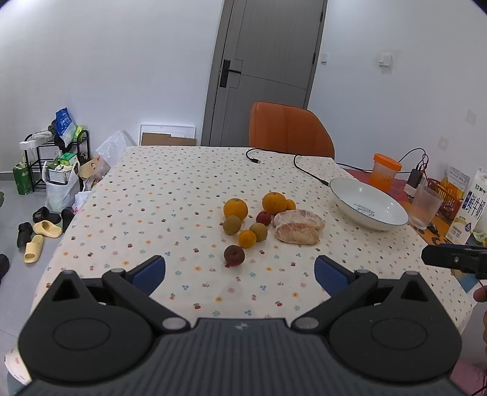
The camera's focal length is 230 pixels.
Query: Left or right: which way does the red fruit at (264, 217) travel to reach the white bowl at (369, 206) in this shot?
Result: right
Query: Is the width of the dark brown fruit at (234, 255) larger than 5 cm? True or false?
Result: false
Query: Which way must the white bowl at (369, 206) move to reach the dark brown fruit at (234, 255), left or right?
Result: left
Query: Would a robot that picked up the white bowl at (369, 206) and carried it to the dark brown fruit at (234, 255) need to move it farther from the camera or closer to the camera?
Result: closer
